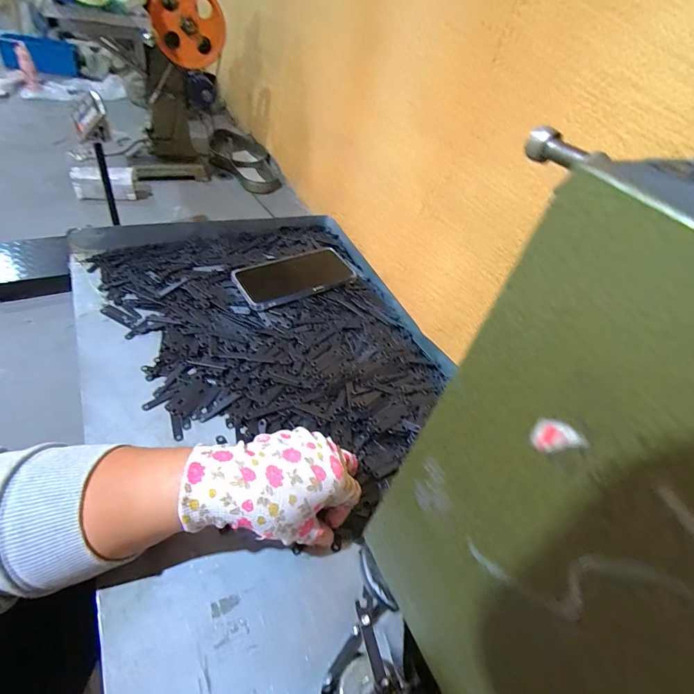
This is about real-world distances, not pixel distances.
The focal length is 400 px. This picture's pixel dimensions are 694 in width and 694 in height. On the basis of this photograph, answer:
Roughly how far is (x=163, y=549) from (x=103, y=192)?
2285 millimetres

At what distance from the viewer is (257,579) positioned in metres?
0.319

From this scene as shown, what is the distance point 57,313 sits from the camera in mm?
1494

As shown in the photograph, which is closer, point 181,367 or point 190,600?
point 190,600

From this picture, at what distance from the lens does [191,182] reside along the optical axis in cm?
244.0

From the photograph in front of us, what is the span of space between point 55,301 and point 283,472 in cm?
164.4

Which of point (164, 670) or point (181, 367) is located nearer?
point (164, 670)

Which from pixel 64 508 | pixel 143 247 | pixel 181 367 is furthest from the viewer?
pixel 143 247

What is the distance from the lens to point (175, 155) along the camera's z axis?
2344 millimetres

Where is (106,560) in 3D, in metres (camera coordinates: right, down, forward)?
(-0.163, 0.144, 0.271)

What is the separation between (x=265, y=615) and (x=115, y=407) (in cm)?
24.4

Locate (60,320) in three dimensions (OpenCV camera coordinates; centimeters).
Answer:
(-106.8, -10.0, 149.2)

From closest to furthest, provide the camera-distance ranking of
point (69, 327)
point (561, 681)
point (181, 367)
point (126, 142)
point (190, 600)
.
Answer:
1. point (561, 681)
2. point (190, 600)
3. point (181, 367)
4. point (69, 327)
5. point (126, 142)

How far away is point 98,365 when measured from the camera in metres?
0.443

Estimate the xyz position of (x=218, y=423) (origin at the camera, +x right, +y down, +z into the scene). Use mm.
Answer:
(-132, 79, 410)

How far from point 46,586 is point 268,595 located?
15.2 cm

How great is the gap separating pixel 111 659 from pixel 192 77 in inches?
104.97

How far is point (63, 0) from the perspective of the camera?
1.511 meters

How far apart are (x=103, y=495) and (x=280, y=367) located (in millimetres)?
224

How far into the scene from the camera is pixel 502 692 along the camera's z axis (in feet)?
0.265

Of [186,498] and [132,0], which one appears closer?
[186,498]

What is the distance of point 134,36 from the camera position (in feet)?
5.546

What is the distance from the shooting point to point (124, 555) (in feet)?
0.919
